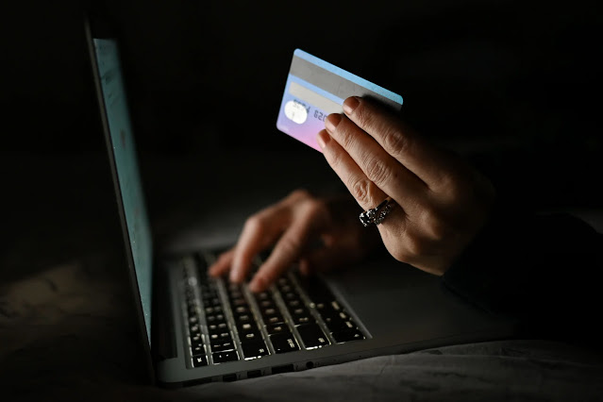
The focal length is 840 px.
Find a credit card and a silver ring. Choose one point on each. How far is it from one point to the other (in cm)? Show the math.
Credit card: at (321, 96), depth ≈ 54.2 cm
Silver ring: at (376, 213), depth ≈ 52.5 cm
Gap in the image plane ≈ 8.3 cm
Depth gap = 54.2 - 52.5 = 1.7 cm
Total distance = √(gap in the image plane² + depth gap²) = √(8.3² + 1.7²) = 8.5 cm
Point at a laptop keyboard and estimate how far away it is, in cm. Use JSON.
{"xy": [259, 317], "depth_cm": 56.6}
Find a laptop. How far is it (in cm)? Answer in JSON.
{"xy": [266, 318], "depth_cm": 56.4}
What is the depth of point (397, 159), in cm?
51.2
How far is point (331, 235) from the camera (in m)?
0.679
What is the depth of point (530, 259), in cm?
53.7
